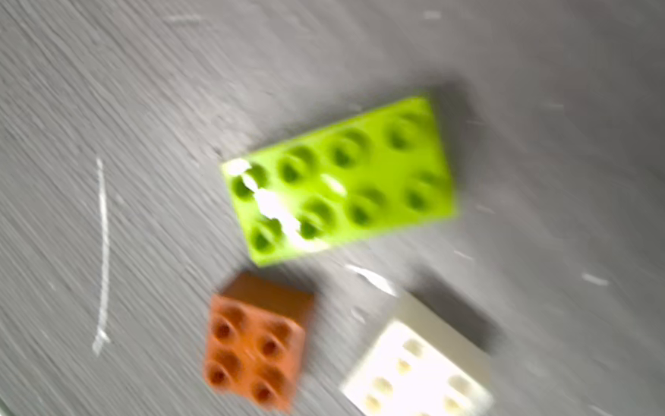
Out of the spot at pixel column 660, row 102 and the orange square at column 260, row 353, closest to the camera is the spot at pixel column 660, row 102.
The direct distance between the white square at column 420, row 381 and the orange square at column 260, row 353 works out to 4.9 cm.
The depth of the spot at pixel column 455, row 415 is 15.2 cm.
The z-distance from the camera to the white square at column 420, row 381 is 15.3 cm.
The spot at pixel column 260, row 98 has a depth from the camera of 16.2 cm.
